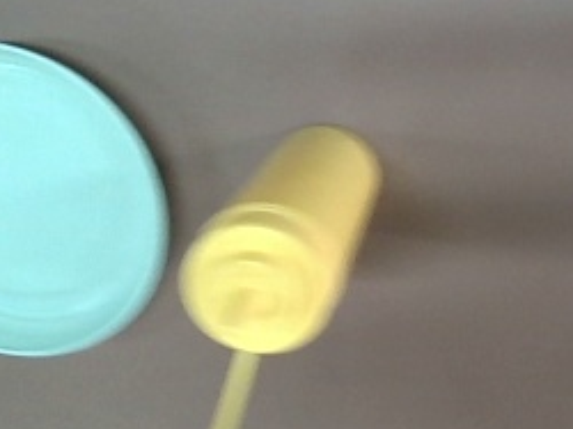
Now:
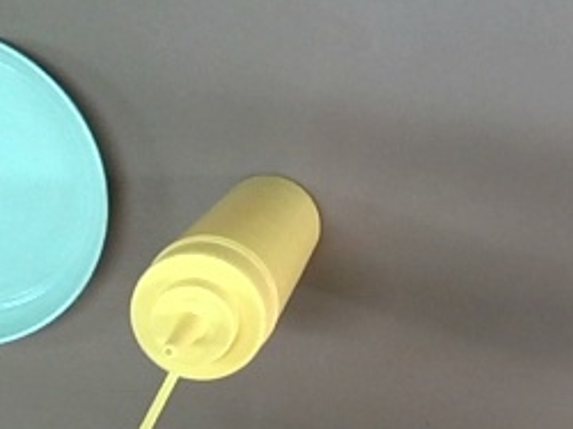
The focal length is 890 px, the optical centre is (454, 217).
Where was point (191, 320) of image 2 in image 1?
[245, 294]
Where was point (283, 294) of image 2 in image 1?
[347, 246]
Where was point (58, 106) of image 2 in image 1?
[86, 99]
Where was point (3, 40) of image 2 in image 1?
[17, 43]
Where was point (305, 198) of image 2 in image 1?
[352, 142]
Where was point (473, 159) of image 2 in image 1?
[518, 66]
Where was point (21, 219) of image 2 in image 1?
[79, 218]
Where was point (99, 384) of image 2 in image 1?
[192, 364]
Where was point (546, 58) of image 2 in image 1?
out of view
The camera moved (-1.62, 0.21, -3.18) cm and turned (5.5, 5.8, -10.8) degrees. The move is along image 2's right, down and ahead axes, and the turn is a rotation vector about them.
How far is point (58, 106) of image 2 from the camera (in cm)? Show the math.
In image 1: (86, 99)
Lens distortion: small
Without the rotation = (86, 99) rotated by (-5.5, -5.8, 10.8) degrees = (3, 104)
Parallax in x = 3 - 58 = -55 px
Pixels from centre = 3 - 454 = -451 px
Depth = (focal length * move right - pixels from centre * move ahead) / parallax = (890 * (-1.62) - (-451) * (-3.18)) / (-55) = (-1441.8 - 1434.18) / (-55) = -2875.98 / (-55) = 52.3 cm
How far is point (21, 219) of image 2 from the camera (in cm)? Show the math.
In image 1: (79, 218)
Lens distortion: small
Without the rotation = (79, 218) rotated by (-5.5, -5.8, 10.8) degrees = (-33, 223)
Parallax in x = -33 - 21 = -54 px
Pixels from centre = -33 - 454 = -487 px
Depth = (focal length * move right - pixels from centre * move ahead) / parallax = (890 * (-1.62) - (-487) * (-3.18)) / (-54) = (-1441.8 - 1548.66) / (-54) = -2990.46 / (-54) = 55.4 cm
